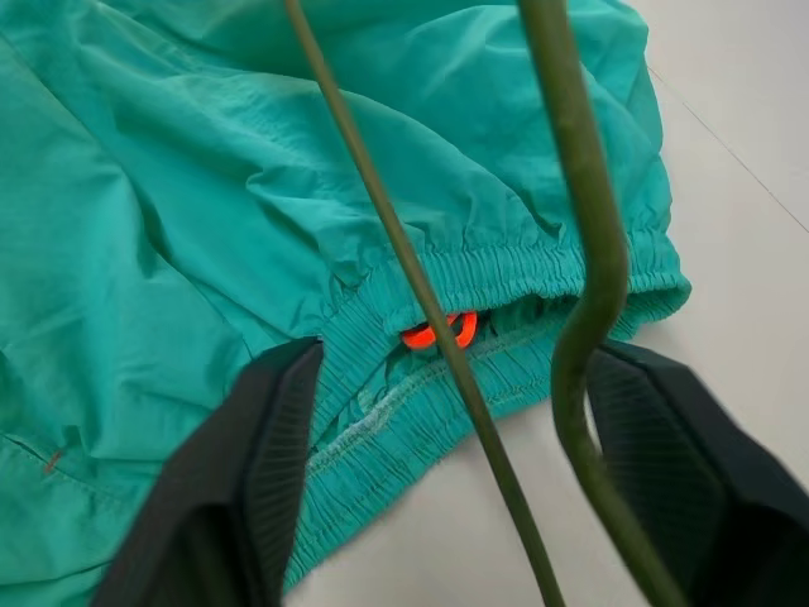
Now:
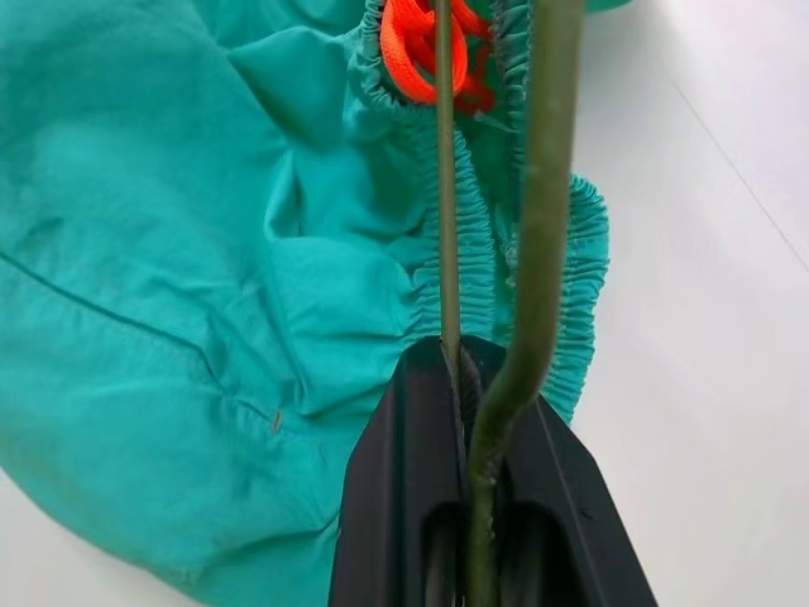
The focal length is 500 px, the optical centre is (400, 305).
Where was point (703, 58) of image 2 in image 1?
out of view
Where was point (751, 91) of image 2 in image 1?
out of view
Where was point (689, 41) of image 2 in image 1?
out of view
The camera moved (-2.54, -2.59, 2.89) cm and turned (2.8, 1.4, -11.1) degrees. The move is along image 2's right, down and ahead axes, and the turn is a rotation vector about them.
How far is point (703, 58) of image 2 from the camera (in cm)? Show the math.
Same point in image 1: out of view, so can't triangulate
Depth ≈ 29.8 cm
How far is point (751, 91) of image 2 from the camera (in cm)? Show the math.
Same point in image 1: out of view, so can't triangulate
Depth ≈ 29.7 cm
